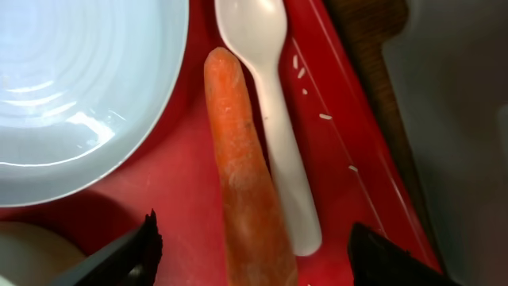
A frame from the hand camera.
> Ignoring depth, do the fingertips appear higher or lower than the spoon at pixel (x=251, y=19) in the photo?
Lower
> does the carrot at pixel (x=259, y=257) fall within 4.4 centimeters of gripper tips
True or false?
True
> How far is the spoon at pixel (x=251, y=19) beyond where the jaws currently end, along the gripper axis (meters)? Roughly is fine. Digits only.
0.06
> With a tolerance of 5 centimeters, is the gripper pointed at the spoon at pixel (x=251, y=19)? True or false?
False
